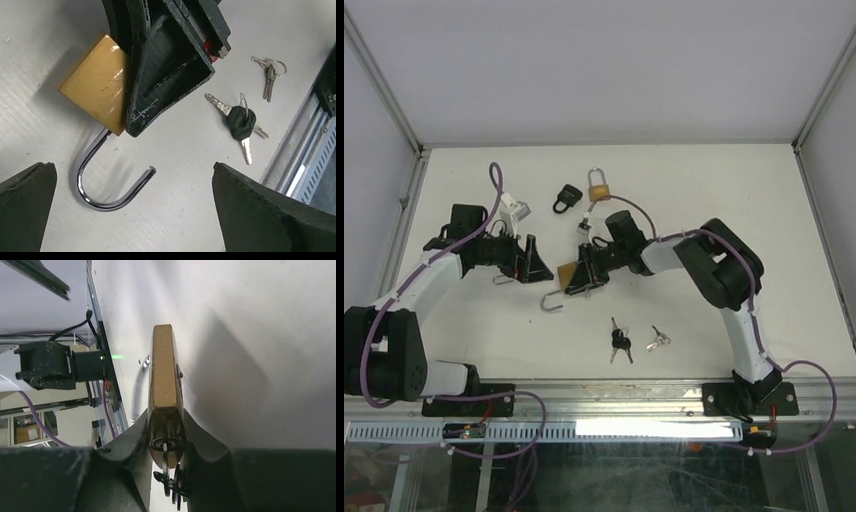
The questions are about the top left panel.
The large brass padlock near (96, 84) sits 7.9 cm from the gripper's fingertips.
